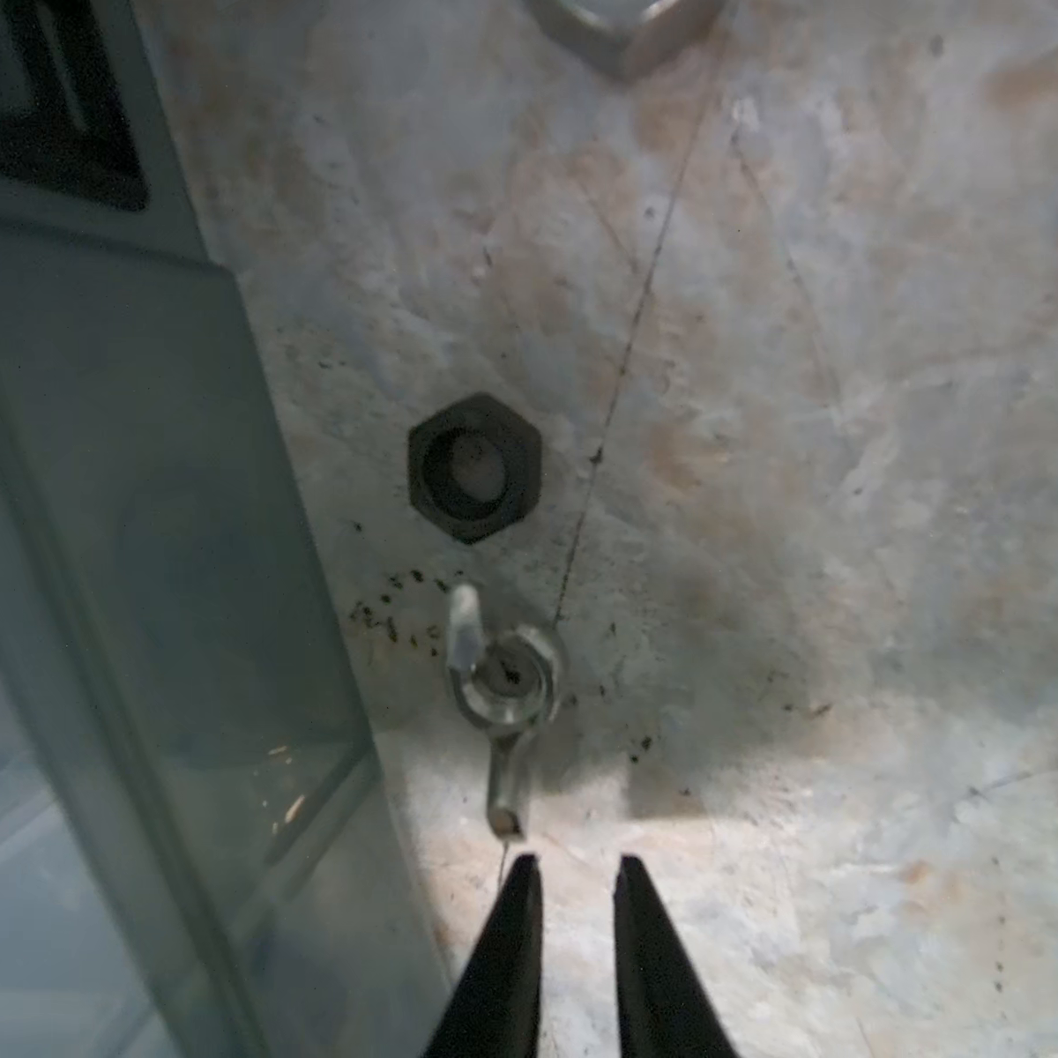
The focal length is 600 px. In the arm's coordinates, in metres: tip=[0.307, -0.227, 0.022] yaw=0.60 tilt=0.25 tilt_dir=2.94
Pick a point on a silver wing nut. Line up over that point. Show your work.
Silver wing nut: at (502, 686)
Spot straight below the gripper: (585, 814)
Gap right in the picture: about -0.015 m
Gap up in the picture: about 0.025 m
Picture right, in the arm's axes = (cos(yaw), sin(yaw)) = (cos(0.60), sin(0.60)) = (0.825, 0.565)
Picture up, in the arm's axes = (-sin(yaw), cos(yaw)) = (-0.565, 0.825)
Move = gap right * picture right + gap up * picture up = -0.015 * (0.825, 0.565) + 0.025 * (-0.565, 0.825) = (-0.026, 0.012) m
New position = tip + move = (0.307, -0.227) + (-0.026, 0.012) = (0.281, -0.215) m
Length of the move = sqrt((-0.026)^2 + 0.012^2) = 0.029 m
Lined up to begin with (within 0.02 m)? 0.029 >= 0.02, so no
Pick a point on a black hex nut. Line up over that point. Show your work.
Black hex nut: at (475, 467)
Spot straight below the gripper: (585, 814)
Gap right in the picture: about -0.016 m
Gap up in the picture: about 0.061 m
Picture right, in the arm's axes = (cos(yaw), sin(yaw)) = (cos(0.60), sin(0.60)) = (0.825, 0.565)
Picture up, in the arm's axes = (-sin(yaw), cos(yaw)) = (-0.565, 0.825)
Move = gap right * picture right + gap up * picture up = -0.016 * (0.825, 0.565) + 0.061 * (-0.565, 0.825) = (-0.048, 0.041) m
New position = tip + move = (0.307, -0.227) + (-0.048, 0.041) = (0.259, -0.186) m
Length of the move = sqrt((-0.048)^2 + 0.041^2) = 0.063 m
Lined up to begin with (within 0.02 m)? 0.063 >= 0.02, so no
